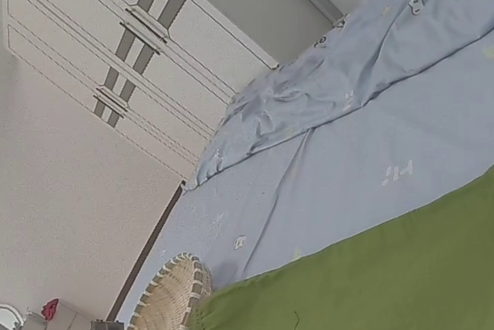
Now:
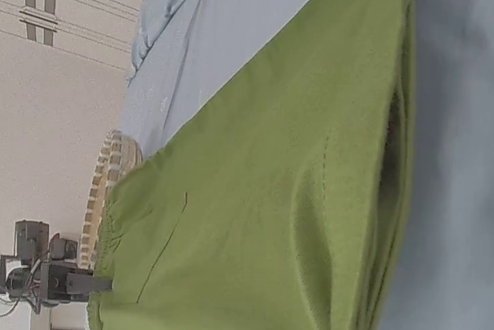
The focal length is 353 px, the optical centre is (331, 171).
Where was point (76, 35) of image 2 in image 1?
[142, 128]
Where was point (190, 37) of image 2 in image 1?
[281, 191]
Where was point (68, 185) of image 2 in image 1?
[85, 258]
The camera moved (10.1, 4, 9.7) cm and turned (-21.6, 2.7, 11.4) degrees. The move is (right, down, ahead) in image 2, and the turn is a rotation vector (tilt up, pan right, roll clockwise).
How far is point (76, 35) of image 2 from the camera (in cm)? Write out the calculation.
Same point in image 1: (142, 128)
Lens distortion: too large to triangulate
Estimated depth ≈ 182.4 cm
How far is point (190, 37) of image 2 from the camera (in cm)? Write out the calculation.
Same point in image 1: (281, 191)
Lens distortion: too large to triangulate
Estimated depth ≈ 59.2 cm
